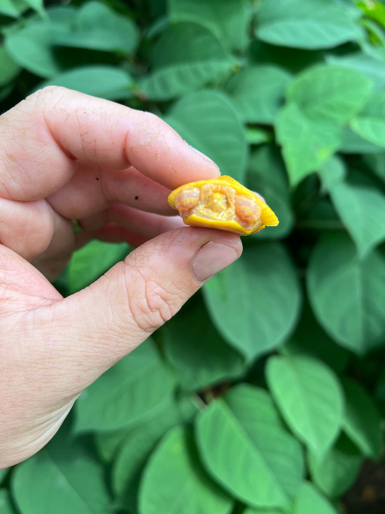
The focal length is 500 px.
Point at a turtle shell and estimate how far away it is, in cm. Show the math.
Pixel: (222, 206)
Edges: (170, 195), (276, 217)
Apparent size = √((276 − 170)² + (217 − 195)²) = 108 px
Real size ≈ 3.6 cm
Depth = focal length × real size ÷ apparent size = 500 × 3.6 ÷ 108 = 16.7 cm
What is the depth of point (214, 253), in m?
0.18
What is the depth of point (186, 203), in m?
0.17
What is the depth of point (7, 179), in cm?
19.4
